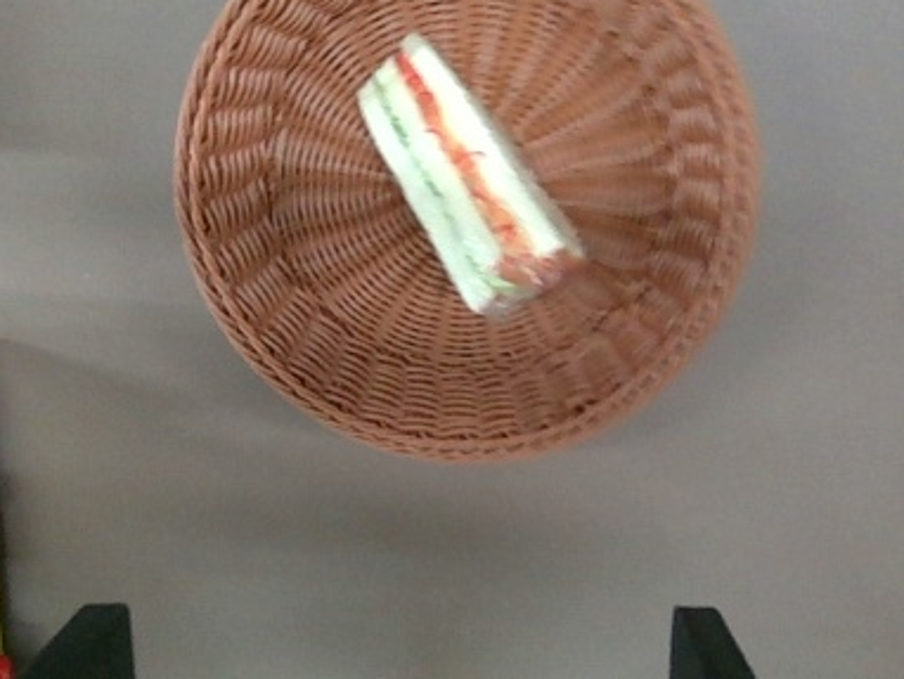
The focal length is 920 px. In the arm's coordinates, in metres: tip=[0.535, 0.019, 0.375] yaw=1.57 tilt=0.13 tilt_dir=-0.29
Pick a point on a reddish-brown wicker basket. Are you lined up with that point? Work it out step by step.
Reddish-brown wicker basket: pixel (562, 17)
Going straight down, the gripper lands at: (466, 282)
Error right in the picture ≈ 0.047 m
Error up in the picture ≈ 0.113 m
Picture right, in the arm's axes = (cos(yaw), sin(yaw)) = (cos(1.57), sin(1.57)) = (0.001, 1.000)
Picture up, in the arm's axes = (-sin(yaw), cos(yaw)) = (-1.000, 0.001)
Move = error right * picture right + error up * picture up = 0.047 * (0.001, 1.000) + 0.113 * (-1.000, 0.001) = (-0.113, 0.047) m
New position = tip + move = (0.535, 0.019) + (-0.113, 0.047) = (0.422, 0.066) m
Distance to move = sqrt((-0.113)^2 + 0.047^2) = 0.122 m
Lined up (within 0.02 m)? 0.122 >= 0.02, so no
